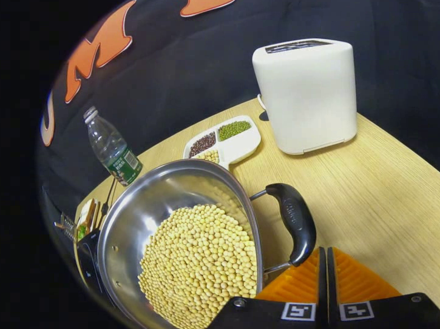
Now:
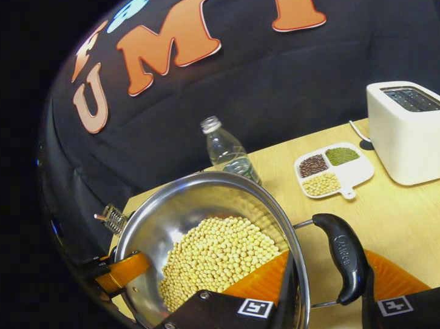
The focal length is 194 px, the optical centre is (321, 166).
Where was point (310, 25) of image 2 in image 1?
[218, 5]
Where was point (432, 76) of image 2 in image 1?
[355, 40]
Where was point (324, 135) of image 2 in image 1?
[228, 112]
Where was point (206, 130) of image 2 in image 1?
[85, 121]
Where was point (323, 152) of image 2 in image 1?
[217, 129]
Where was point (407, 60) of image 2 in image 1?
[326, 27]
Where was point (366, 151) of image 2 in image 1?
[262, 122]
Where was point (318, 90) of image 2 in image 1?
[224, 68]
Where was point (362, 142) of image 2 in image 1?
[263, 114]
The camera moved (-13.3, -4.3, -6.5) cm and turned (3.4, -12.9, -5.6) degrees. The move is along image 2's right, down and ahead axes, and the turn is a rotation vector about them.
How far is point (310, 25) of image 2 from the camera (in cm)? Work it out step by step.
In image 1: (218, 5)
Lens distortion: too large to triangulate
Depth ≈ 42.5 cm
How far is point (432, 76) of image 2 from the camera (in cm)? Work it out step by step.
In image 1: (355, 40)
Lens distortion: too large to triangulate
Depth ≈ 57.0 cm
